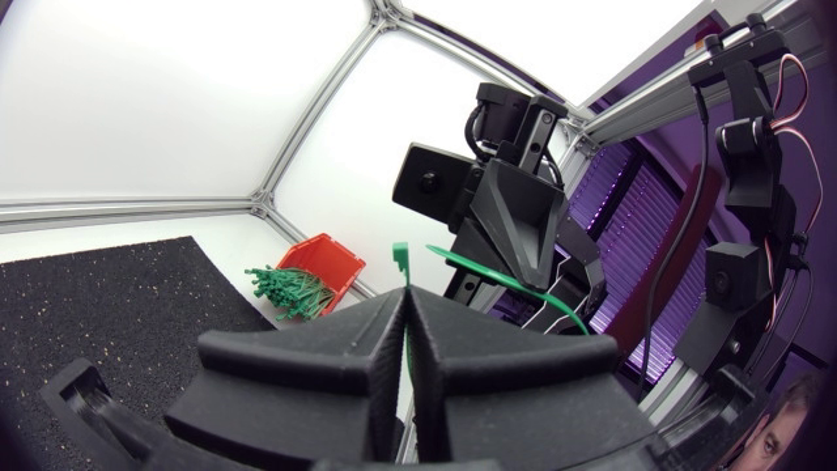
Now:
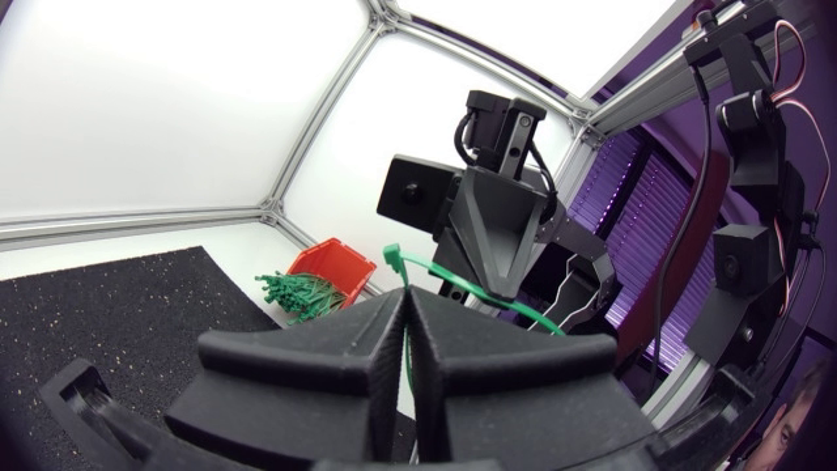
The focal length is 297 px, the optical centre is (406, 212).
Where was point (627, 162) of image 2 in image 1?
[617, 172]
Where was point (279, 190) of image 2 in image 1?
[270, 182]
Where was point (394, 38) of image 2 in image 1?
[394, 35]
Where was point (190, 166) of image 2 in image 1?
[183, 154]
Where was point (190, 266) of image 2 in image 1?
[179, 256]
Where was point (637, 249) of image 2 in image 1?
[624, 258]
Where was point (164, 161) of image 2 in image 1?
[157, 148]
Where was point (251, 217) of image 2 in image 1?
[241, 209]
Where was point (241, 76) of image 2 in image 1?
[240, 65]
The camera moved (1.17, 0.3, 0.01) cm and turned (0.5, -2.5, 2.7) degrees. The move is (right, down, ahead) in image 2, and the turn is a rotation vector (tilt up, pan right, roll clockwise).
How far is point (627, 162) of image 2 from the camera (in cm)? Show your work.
Match in image 1: (617, 172)
Lens distortion: too large to triangulate
Depth by eye ≈ 214.6 cm
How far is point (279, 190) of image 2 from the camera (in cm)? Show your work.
Match in image 1: (270, 182)
Lens distortion: too large to triangulate
Depth by eye ≈ 90.3 cm
